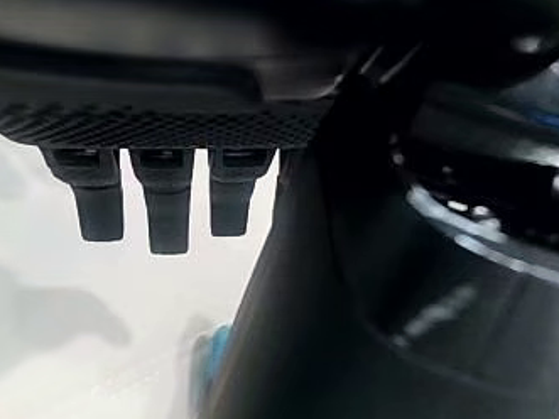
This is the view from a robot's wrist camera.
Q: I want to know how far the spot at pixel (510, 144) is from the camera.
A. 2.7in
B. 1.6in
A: A
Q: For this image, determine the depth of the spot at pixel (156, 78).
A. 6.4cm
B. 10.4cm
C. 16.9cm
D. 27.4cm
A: A
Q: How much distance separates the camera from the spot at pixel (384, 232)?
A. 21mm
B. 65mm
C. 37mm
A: B
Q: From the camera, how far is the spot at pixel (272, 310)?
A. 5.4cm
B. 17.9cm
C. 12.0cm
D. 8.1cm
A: D
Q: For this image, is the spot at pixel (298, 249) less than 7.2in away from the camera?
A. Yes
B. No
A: A
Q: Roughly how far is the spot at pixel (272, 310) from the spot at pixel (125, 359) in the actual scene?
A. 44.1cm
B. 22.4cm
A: B
